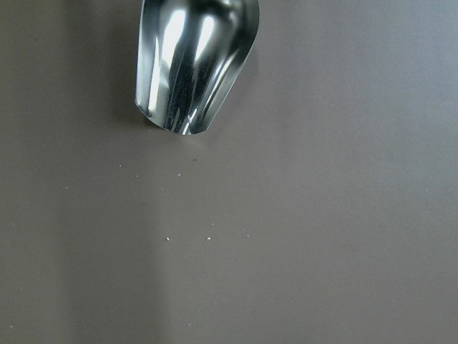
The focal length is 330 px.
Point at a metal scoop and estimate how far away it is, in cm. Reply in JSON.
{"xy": [193, 64], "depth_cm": 28.9}
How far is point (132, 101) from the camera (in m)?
0.310
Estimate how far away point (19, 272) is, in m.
0.314
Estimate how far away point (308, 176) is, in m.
0.322
